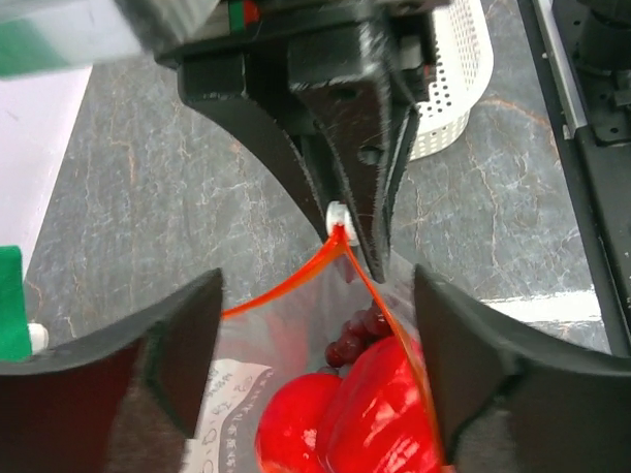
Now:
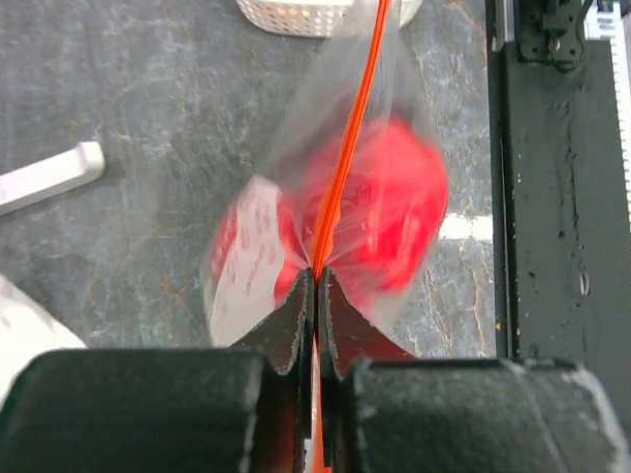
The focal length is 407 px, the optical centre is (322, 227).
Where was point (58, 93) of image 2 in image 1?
[165, 261]
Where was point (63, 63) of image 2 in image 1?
[169, 235]
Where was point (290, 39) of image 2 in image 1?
hidden
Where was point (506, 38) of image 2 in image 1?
[577, 124]
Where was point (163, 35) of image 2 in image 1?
[242, 196]
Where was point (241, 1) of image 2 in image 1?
hidden
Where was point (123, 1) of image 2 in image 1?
[211, 175]
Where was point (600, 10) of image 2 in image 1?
out of view
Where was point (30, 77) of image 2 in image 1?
[146, 252]
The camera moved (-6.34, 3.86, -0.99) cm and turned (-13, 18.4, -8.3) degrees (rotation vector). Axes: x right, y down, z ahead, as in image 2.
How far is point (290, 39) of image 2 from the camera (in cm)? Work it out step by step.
Same point in image 1: hidden, so can't triangulate
Depth by eye ≈ 43.2 cm
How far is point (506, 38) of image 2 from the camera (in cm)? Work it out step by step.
Same point in image 1: (577, 124)
Lens distortion: small
Corrected for the turn = (577, 124) rotated by (13, -18.4, 8.3) degrees = (449, 68)
Parallax in x = 449 − 506 = -57 px
Pixels from centre = 449 − 322 = 127 px
Depth = (focal length × move right − pixels from centre × move ahead) ÷ parallax = (407 × (-6.34) − 127 × (-0.99)) ÷ (-57) = (-2580.38 − (-125.73)) ÷ (-57) = -2454.65 ÷ (-57) = 43.1 cm
